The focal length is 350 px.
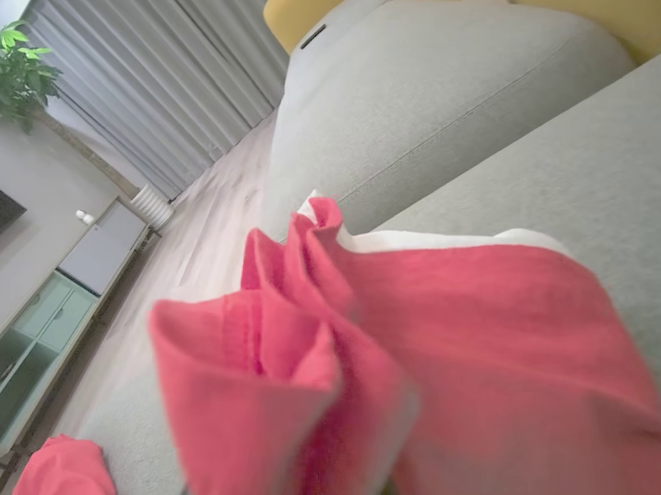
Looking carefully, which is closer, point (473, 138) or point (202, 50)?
point (473, 138)

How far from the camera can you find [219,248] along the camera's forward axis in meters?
1.79

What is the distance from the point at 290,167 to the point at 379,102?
0.19 meters

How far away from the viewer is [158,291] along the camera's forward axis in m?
1.98

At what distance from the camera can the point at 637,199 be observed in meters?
0.20

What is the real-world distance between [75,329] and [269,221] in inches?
79.20

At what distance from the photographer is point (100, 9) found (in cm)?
297.6

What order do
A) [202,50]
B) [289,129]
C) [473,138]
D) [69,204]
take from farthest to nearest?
[202,50]
[69,204]
[289,129]
[473,138]

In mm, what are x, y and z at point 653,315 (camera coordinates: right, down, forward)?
(134, 28, 155)

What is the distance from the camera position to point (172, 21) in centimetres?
308.7

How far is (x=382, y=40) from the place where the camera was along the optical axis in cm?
88.9

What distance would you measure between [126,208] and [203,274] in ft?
5.31

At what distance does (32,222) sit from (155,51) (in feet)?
6.25

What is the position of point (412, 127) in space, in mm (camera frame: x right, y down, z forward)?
(110, -163, 509)

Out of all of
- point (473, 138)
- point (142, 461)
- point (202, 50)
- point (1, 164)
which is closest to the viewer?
point (142, 461)

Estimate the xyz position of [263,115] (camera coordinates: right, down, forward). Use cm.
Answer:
(-67.5, -132.2, 357.5)

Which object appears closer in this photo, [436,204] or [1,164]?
[436,204]

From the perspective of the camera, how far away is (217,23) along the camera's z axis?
10.272 ft

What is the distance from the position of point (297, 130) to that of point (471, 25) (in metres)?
0.37

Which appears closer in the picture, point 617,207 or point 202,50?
point 617,207

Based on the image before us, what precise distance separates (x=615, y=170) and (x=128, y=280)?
3.09 metres

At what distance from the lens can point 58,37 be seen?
3.05m

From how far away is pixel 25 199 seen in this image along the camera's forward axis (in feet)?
8.01
